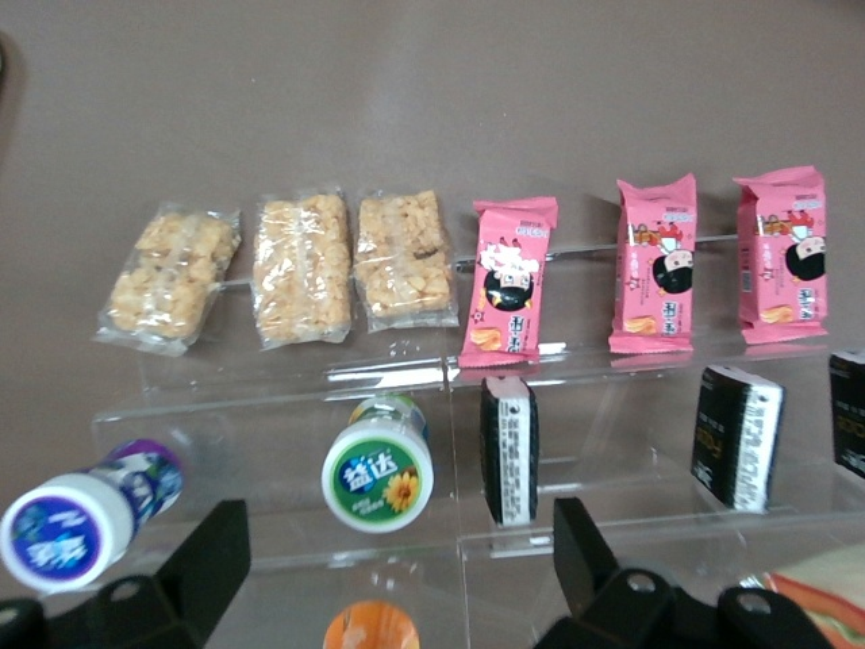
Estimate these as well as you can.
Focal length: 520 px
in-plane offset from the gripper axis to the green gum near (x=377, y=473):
2.1 cm left, 3.2 cm down.
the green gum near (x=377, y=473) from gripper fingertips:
10.5 cm.
